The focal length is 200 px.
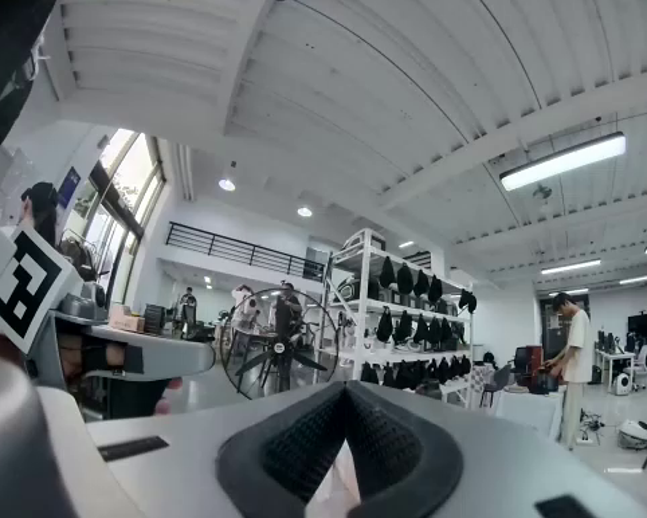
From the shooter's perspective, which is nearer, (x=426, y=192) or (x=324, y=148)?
(x=324, y=148)

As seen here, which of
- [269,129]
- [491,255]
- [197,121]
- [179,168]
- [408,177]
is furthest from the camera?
[179,168]

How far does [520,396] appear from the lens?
112.7 centimetres

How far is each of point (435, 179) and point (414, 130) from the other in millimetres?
553

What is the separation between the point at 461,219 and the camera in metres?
2.726

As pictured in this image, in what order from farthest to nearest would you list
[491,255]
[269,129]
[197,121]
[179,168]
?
[179,168], [491,255], [269,129], [197,121]

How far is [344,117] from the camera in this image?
5.445ft

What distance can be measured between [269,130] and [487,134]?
2.096 metres

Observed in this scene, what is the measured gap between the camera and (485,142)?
4.622ft

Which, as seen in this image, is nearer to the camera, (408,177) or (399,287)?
(399,287)

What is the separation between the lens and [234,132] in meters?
1.828

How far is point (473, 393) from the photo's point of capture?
2.099 meters

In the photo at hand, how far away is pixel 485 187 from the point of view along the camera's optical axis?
197.8 cm

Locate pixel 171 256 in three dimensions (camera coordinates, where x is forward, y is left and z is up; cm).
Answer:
(581.6, 487.6, 16.3)

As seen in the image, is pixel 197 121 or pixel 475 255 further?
pixel 475 255

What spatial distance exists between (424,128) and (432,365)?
7.491 ft

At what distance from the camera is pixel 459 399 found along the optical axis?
220.1cm

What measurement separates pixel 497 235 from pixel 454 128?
7.888 feet

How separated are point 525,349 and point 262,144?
6.870m

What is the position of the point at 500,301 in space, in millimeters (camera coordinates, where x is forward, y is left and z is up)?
(4550, -5148, -1134)

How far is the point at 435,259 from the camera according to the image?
3180mm

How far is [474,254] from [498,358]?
341.7cm

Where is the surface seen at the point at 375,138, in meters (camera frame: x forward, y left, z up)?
(1.827, -0.479, 1.194)
